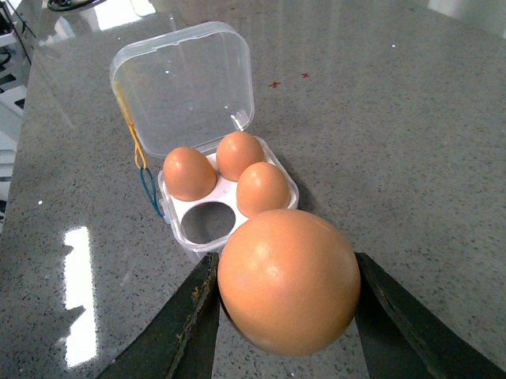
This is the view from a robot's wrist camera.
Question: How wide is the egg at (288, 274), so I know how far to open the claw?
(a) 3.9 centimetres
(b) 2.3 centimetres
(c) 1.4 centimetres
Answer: (a)

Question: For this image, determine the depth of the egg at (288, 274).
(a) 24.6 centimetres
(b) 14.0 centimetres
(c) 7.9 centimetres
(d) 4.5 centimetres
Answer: (c)

